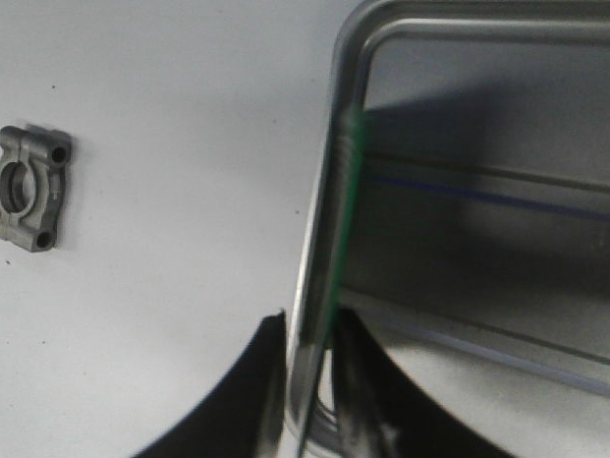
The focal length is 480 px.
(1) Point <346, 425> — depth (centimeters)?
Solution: 9.6 centimeters from the camera.
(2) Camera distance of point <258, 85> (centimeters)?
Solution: It's 17.8 centimeters away.
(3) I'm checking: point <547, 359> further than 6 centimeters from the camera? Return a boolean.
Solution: True
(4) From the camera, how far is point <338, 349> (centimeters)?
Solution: 10.0 centimeters.
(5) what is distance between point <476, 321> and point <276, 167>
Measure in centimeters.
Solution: Around 8.5 centimeters, point to point.
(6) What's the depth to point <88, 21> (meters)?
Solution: It's about 0.214 meters away.
